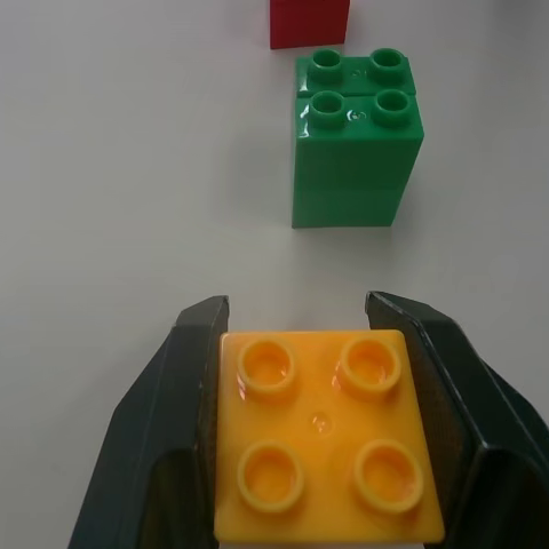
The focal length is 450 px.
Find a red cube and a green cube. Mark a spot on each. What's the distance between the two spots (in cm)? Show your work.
Red cube: pixel (310, 22), depth ≈ 17.2 cm
Green cube: pixel (355, 136), depth ≈ 10.5 cm
Gap in the image plane ≈ 6.5 cm
Depth gap = 17.2 − 10.5 = 6.7 cm
Distance = √(gap in the image plane² + depth gap²) = √(6.5² + 6.7²) = 9.3 cm
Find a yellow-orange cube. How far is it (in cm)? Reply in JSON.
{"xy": [324, 432], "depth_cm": 7.0}
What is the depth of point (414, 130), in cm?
10.5
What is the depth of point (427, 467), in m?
0.068
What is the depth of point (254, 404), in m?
0.073
